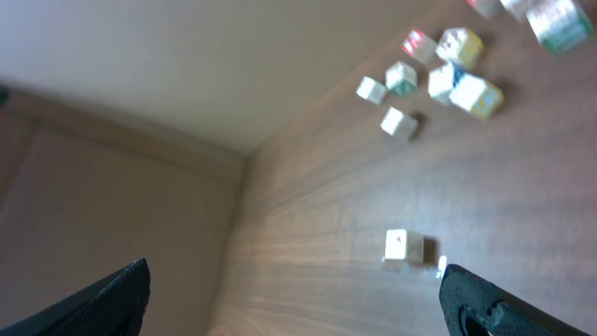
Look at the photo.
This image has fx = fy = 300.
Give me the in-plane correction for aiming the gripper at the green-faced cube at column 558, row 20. The sideways and vertical offset from the gripper's axis to the green-faced cube at column 558, row 20 is 223 mm to the right and 79 mm up.
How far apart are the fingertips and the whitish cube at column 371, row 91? The gap between the jaw tips and the whitish cube at column 371, row 91 is about 433 mm.
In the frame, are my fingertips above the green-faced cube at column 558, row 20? No.
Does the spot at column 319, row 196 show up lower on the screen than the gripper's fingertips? No.
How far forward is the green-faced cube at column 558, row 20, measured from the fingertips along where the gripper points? To be level with the green-faced cube at column 558, row 20, the gripper must still advance 215 mm.
